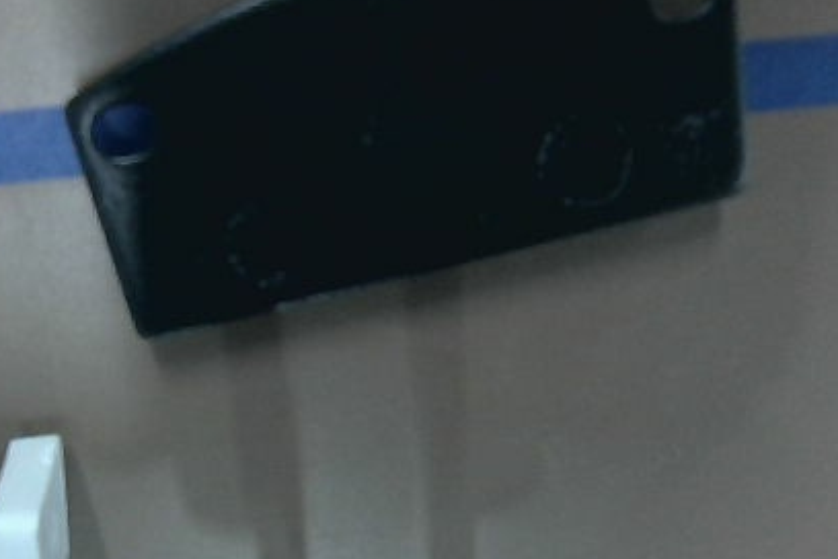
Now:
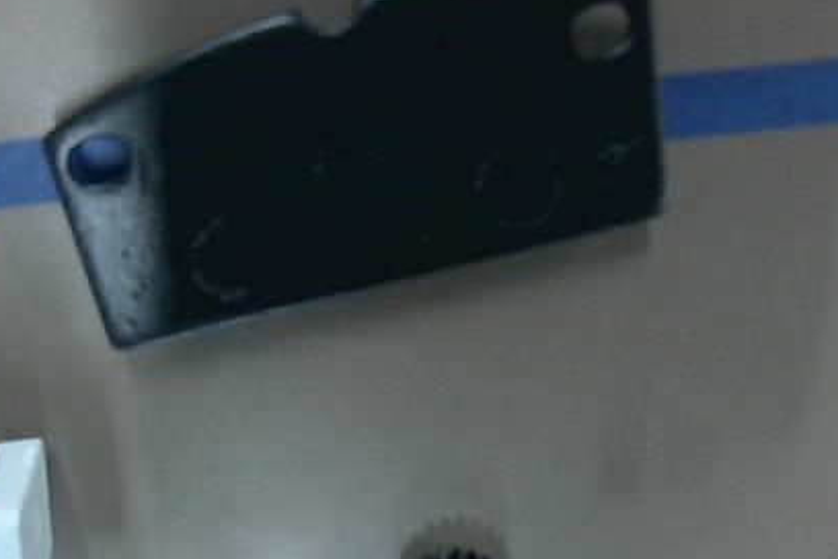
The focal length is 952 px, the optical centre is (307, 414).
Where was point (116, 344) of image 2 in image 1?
[141, 331]
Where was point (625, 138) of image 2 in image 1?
[702, 110]
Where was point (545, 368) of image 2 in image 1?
[603, 361]
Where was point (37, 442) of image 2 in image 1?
[55, 439]
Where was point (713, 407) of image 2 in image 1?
[781, 404]
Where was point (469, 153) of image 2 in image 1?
[533, 123]
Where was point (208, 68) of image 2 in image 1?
[249, 27]
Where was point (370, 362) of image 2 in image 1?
[415, 354]
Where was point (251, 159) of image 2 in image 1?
[294, 128]
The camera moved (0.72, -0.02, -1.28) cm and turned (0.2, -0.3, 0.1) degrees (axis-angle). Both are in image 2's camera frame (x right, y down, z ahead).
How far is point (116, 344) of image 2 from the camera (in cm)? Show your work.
Match in image 1: (141, 331)
Lens distortion: small
Without the rotation = (141, 331) rotated by (-0.2, 0.3, -0.1) degrees = (146, 335)
Shift in x = 146 - 116 = 30 px
Pixels from centre = 146 - 307 = -161 px
Depth = (focal length × move right - pixels from centre × move ahead) / shift = (952 × 0.72 - (-161) × (-1.28)) / 30 = (685.44 - 206.08) / 30 = 479.36 / 30 = 16.0 cm
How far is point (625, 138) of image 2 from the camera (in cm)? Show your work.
Match in image 1: (702, 110)
Lens distortion: small
Without the rotation = (702, 110) rotated by (-0.2, 0.3, -0.1) degrees = (707, 112)
Shift in x = 707 - 625 = 82 px
Pixels from centre = 707 - 307 = 400 px
Depth = (focal length × move right - pixels from centre × move ahead) / shift = (952 × 0.72 - 400 × (-1.28)) / 82 = (685.44 - (-512)) / 82 = 1197.44 / 82 = 14.6 cm
